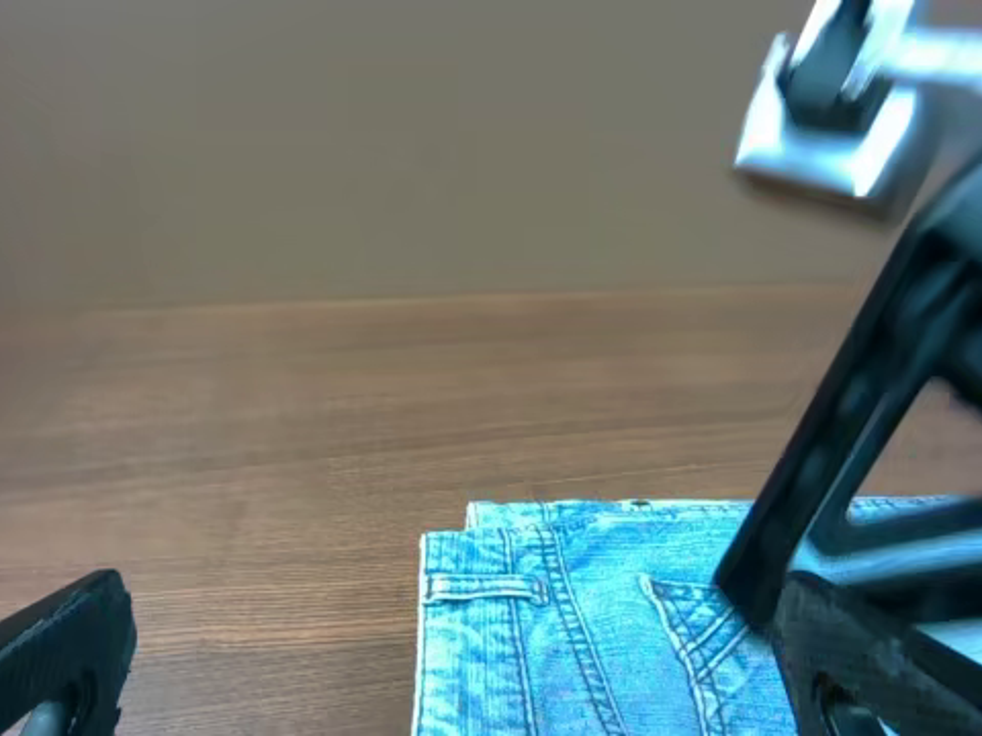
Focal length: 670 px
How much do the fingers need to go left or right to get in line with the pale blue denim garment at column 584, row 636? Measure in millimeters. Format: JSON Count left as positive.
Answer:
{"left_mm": -48}
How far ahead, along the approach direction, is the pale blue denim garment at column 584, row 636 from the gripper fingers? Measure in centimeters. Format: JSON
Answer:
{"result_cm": 11.3}
